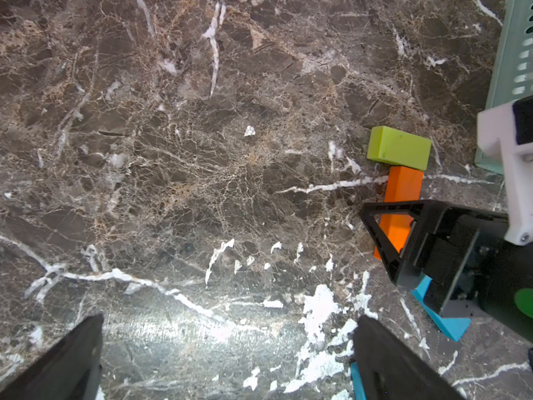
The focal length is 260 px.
Q: Relative to my fingertips, how far to the side is the orange block at 404,181? Answer in metres.
A: Should be 0.172 metres right.
Q: Determine the lateral and vertical displacement of the end effector required to align it with the lime green block at 396,147 in the end effector's frame. Answer in metres.
A: 0.161 metres right and 0.001 metres up, roughly.
Q: How far forward must the end effector still travel before its fingertips come level with the lime green block at 396,147? Answer in metres.
A: 0.180 metres in the pointing direction.
Q: How far forward must the end effector still travel before its fingertips come level with the teal blue block at 454,327? Answer in metres.
A: 0.128 metres ahead.
Q: How far into the scene is the orange block at 404,181, counting from the camera? Answer in metres.
A: Its depth is about 0.260 metres.
